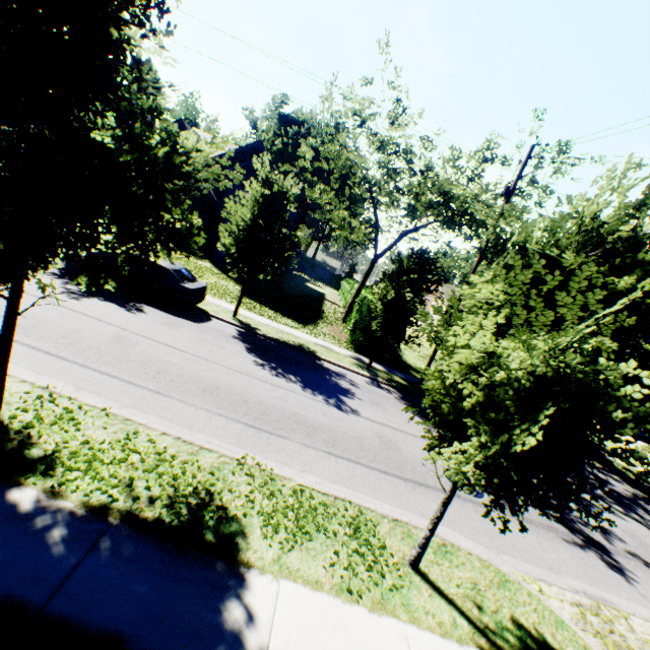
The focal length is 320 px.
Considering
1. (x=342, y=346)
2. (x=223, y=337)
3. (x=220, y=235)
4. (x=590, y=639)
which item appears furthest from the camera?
(x=342, y=346)

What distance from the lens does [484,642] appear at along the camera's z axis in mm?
4484

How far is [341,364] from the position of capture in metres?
15.2

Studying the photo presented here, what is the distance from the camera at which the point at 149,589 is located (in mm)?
3547

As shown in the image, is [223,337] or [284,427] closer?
[284,427]

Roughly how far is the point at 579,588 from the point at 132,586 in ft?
26.6

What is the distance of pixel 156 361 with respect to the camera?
8734 mm

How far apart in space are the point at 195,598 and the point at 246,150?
33.9 metres

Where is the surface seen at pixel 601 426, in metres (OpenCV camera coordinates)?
(2.64, 0.96, 3.10)

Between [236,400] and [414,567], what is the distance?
17.2 ft

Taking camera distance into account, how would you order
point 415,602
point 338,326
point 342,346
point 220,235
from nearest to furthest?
point 415,602 → point 220,235 → point 342,346 → point 338,326

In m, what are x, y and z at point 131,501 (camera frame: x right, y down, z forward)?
(-2.65, 2.41, 4.45)

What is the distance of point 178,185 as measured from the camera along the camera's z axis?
4.20 meters

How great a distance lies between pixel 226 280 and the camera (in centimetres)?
2262

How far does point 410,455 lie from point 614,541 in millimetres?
6047

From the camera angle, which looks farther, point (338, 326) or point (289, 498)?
point (338, 326)

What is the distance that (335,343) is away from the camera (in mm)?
19062

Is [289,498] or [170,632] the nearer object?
[170,632]

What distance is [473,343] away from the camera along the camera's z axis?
384 centimetres

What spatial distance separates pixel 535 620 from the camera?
5.20 meters

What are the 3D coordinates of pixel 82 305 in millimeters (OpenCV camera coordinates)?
(-7715, -631, 10352)

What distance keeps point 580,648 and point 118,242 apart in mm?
9426

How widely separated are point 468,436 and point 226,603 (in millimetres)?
3592
